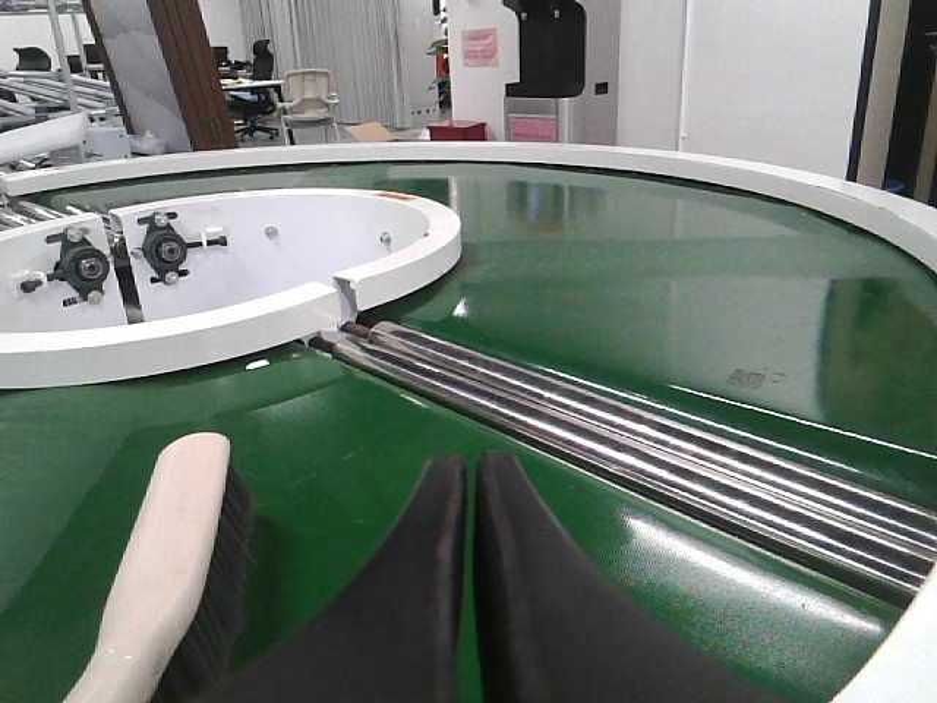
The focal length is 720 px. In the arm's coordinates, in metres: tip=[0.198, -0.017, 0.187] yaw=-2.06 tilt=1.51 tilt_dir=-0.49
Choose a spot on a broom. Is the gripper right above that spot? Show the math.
Broom: at (163, 563)
Spot straight below the gripper: below the image
Offset right in the image ≈ -0.124 m
Offset up in the image ≈ 0.129 m
Image right, in the arm's axes = (cos(yaw), sin(yaw)) = (cos(-2.06), sin(-2.06)) = (-0.470, -0.883)
Image up, in the arm's axes = (-sin(yaw), cos(yaw)) = (0.883, -0.470)
Move = offset right * image right + offset up * image up = -0.124 * (-0.470, -0.883) + 0.129 * (0.883, -0.470) = (0.172, 0.049) m
Goal = tip + move = (0.198, -0.017) + (0.172, 0.049) = (0.370, 0.032) m
Distance to move = sqrt(0.172^2 + 0.049^2) = 0.179 m
Lined up (within 0.02 m)? 0.179 >= 0.02, so no
